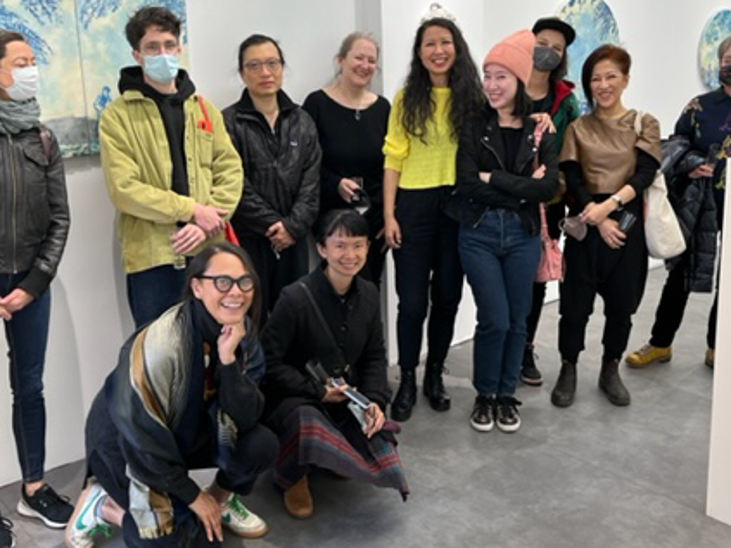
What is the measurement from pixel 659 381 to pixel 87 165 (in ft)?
8.93

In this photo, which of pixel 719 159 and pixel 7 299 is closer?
pixel 7 299

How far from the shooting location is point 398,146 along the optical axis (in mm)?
3881

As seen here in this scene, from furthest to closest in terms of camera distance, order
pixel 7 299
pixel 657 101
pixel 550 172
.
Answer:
pixel 657 101
pixel 550 172
pixel 7 299

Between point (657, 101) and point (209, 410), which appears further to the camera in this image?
point (657, 101)

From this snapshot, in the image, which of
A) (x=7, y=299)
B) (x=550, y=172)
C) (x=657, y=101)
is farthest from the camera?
(x=657, y=101)

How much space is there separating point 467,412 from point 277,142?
4.56ft

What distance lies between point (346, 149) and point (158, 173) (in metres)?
0.95

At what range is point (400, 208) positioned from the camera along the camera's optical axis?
396cm

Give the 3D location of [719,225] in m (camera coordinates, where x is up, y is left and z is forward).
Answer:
(0.21, -1.56, 4.31)

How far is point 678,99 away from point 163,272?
185 inches

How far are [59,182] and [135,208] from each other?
357 mm

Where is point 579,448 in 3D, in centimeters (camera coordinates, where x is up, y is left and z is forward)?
(-67, -82, 375)

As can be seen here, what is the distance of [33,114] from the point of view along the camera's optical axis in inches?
116

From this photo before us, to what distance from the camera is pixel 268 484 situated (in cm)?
346

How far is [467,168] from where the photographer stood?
3.73 metres

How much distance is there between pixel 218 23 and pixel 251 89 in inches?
13.3

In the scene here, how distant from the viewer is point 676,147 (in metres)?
4.28

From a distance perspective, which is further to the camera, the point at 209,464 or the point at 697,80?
the point at 697,80

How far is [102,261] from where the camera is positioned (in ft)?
12.0

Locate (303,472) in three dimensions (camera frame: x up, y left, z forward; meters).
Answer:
(-0.65, 0.20, 3.17)

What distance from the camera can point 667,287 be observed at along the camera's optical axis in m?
4.67

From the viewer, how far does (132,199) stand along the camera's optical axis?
3.31 metres
